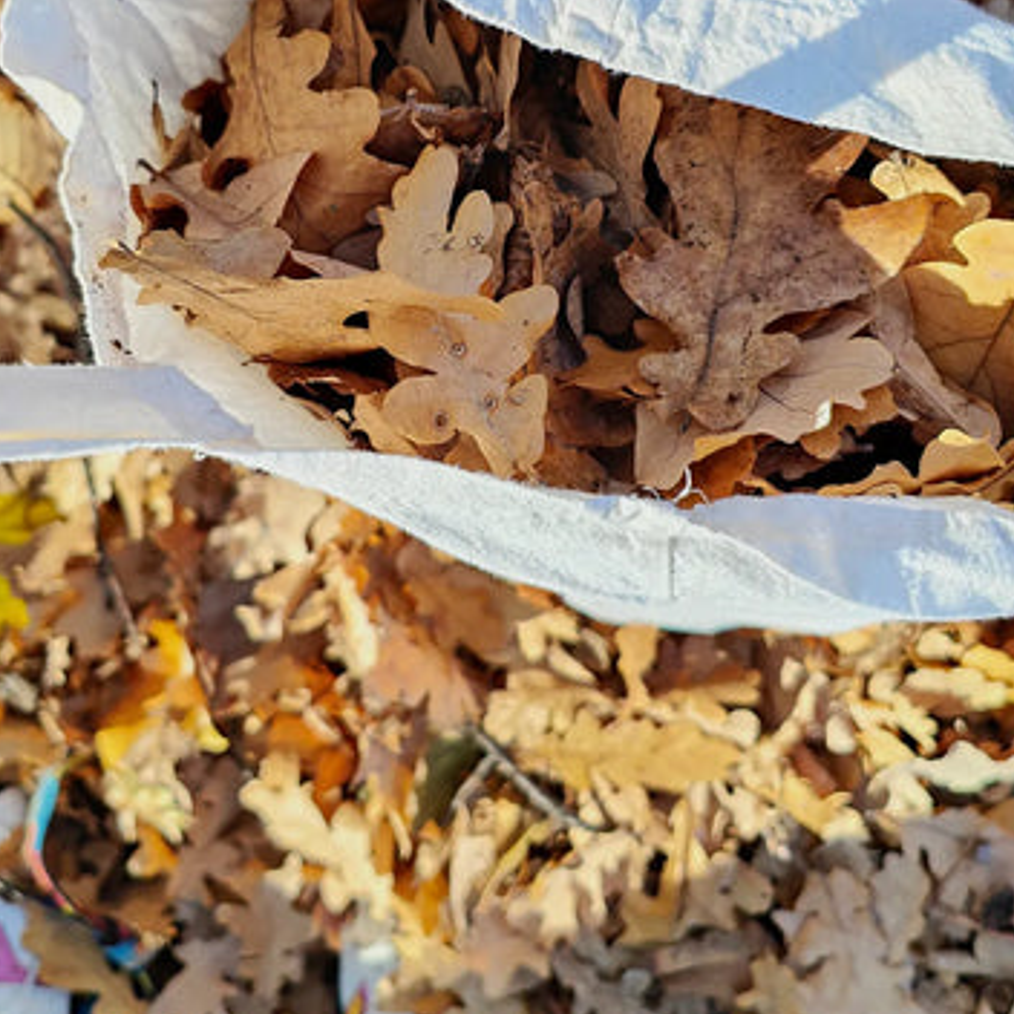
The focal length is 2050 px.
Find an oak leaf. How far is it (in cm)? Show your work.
Position in the image: (312, 306)
Endpoints: (105, 260), (525, 329)
Span in pixels = √((525 − 105)² + (329 − 260)²) = 426 px
Physical span ≈ 13.3 cm
Depth = focal length × physical span / span in pixels = 2050 × 13.3 / 426 = 64.0 cm
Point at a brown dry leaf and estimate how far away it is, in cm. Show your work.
Position in the image: (738, 254)
Endpoints: (701, 424), (770, 116)
Span in pixels = √((770 − 701)² + (424 − 116)²) = 316 px
Physical span ≈ 10.4 cm
Depth = focal length × physical span / span in pixels = 2050 × 10.4 / 316 = 67.5 cm
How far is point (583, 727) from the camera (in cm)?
85.2
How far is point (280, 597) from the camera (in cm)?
89.7
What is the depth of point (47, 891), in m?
0.94
